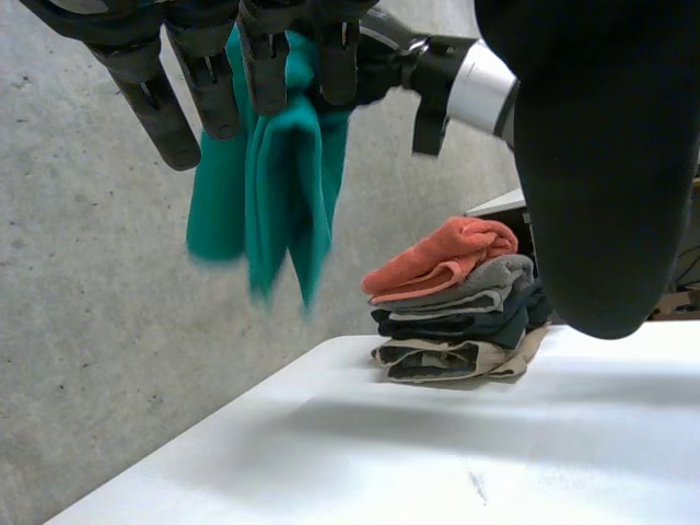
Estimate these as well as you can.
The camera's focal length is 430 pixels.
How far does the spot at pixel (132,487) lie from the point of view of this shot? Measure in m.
0.574 m.
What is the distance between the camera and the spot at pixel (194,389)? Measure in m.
0.736 m.
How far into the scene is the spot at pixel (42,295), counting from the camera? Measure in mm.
576 mm.
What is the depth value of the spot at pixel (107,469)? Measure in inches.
24.1 in.
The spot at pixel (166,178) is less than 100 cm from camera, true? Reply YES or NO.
YES.
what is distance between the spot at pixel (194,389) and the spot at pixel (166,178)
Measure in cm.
36.8 cm.
